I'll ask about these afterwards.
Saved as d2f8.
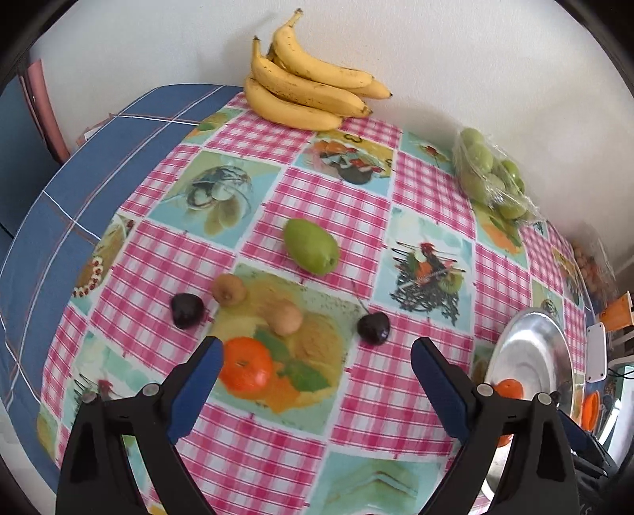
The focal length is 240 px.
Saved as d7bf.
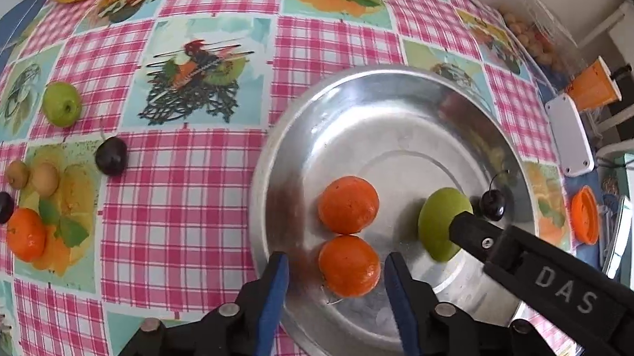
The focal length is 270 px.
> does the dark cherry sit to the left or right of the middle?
right
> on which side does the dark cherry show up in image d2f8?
left
